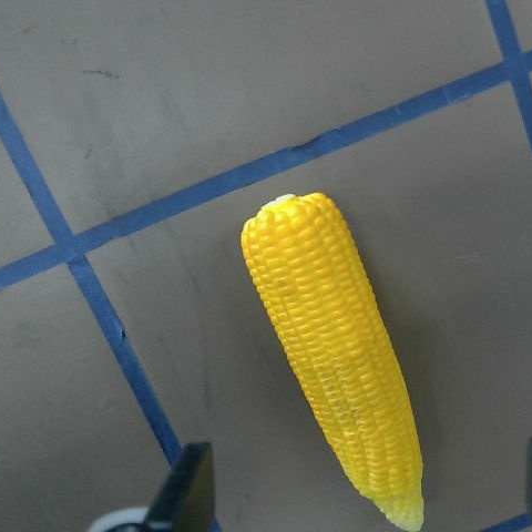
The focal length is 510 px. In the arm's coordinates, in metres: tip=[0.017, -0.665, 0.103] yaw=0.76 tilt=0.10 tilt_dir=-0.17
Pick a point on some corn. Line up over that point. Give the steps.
Corn: at (329, 356)
Going straight down, the gripper lands at: (344, 369)
Gap right in the image ≈ -0.007 m
Gap up in the image ≈ 0.006 m
Image right, in the arm's axes = (cos(yaw), sin(yaw)) = (cos(0.76), sin(0.76)) = (0.725, 0.689)
Image up, in the arm's axes = (-sin(yaw), cos(yaw)) = (-0.689, 0.725)
Move = gap right × image right + gap up × image up = -0.007 × (0.725, 0.689) + 0.006 × (-0.689, 0.725) = (-0.009, 0.000) m
Target = tip + move = (0.017, -0.665) + (-0.009, 0.000) = (0.008, -0.665) m
Distance to move = √((-0.009)² + 0.000²) = 0.009 m
Lined up before the move (within 0.02 m)? 0.009 < 0.02, so yes
